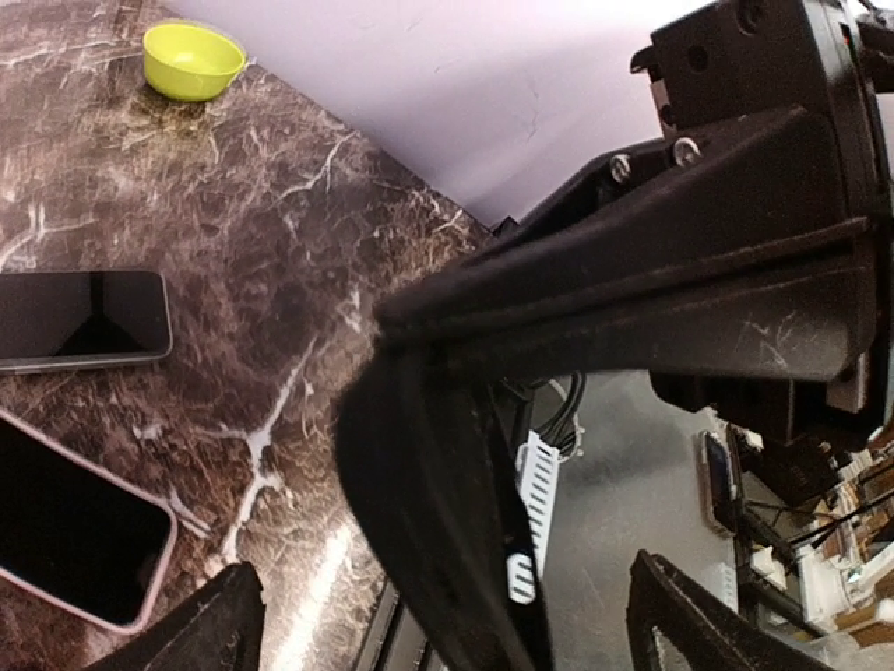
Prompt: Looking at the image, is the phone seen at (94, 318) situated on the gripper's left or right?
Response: Left.

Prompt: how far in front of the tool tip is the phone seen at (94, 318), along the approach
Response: ~16.5 centimeters.

